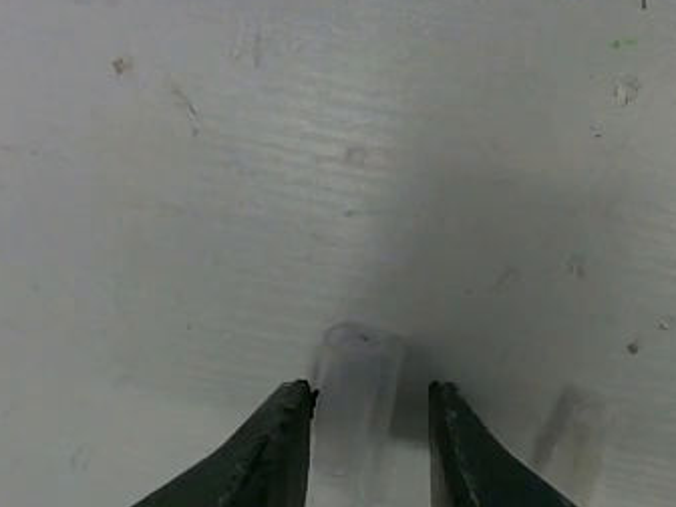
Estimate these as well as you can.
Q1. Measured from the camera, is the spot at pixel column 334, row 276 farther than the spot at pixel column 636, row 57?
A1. yes

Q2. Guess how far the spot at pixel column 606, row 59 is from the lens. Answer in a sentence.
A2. The camera sees the spot at pixel column 606, row 59 at a depth of 11.6cm.

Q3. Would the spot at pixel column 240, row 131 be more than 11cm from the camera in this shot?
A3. yes

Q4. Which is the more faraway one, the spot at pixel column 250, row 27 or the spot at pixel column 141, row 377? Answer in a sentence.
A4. Between the spot at pixel column 250, row 27 and the spot at pixel column 141, row 377, the more distant from the lens is the spot at pixel column 141, row 377.

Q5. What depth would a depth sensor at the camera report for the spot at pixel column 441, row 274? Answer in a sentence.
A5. The range from the camera to the spot at pixel column 441, row 274 is 13.8cm.

